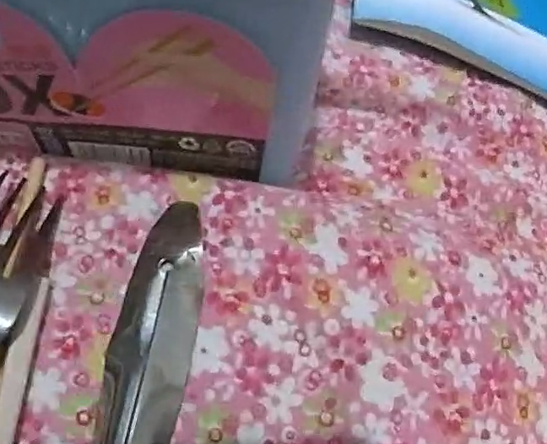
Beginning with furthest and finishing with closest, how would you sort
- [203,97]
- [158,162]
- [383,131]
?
[383,131]
[158,162]
[203,97]

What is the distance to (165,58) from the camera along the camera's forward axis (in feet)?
0.396

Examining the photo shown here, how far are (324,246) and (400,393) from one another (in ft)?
0.150

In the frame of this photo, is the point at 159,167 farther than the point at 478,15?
No

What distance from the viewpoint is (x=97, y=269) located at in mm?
138

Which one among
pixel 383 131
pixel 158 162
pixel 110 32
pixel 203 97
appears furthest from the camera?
pixel 383 131

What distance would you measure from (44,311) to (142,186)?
0.049 m

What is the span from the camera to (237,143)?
0.492 ft

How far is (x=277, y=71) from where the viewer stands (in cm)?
12.5

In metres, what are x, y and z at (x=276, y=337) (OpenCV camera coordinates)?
(0.001, 0.030, 0.134)

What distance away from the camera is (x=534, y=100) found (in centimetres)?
20.2

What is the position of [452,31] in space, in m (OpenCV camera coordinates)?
(0.078, -0.080, 0.197)

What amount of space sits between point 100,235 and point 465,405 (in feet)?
0.377

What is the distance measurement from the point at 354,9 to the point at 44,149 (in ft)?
0.438

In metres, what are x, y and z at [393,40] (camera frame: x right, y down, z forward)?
(0.054, -0.077, 0.207)

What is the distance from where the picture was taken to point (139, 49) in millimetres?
118

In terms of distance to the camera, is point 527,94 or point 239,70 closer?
point 239,70

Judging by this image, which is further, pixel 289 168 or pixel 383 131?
pixel 383 131

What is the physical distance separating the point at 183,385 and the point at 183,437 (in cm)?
1.3

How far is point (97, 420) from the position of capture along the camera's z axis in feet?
0.373

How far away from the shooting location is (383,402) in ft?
0.424

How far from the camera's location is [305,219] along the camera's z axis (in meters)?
0.153

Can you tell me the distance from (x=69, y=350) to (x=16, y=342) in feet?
0.049
